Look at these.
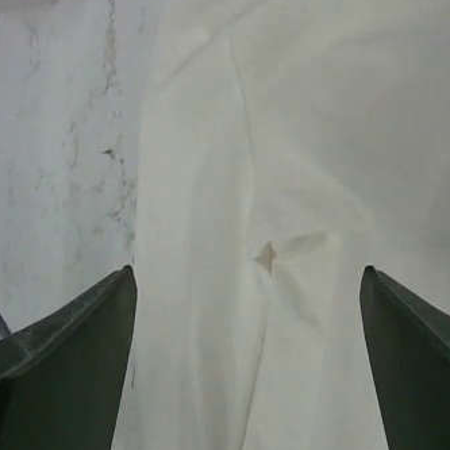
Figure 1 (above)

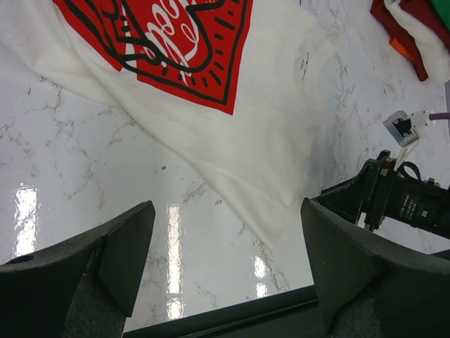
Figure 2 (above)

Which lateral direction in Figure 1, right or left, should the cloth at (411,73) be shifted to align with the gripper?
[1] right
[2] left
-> 2
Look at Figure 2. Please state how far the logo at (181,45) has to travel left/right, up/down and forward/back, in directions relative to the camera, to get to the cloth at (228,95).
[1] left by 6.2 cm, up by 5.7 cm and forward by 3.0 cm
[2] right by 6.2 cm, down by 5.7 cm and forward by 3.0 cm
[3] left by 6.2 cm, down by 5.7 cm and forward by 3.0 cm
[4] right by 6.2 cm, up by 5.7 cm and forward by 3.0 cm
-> 2
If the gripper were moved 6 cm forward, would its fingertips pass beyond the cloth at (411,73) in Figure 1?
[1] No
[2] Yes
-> 1
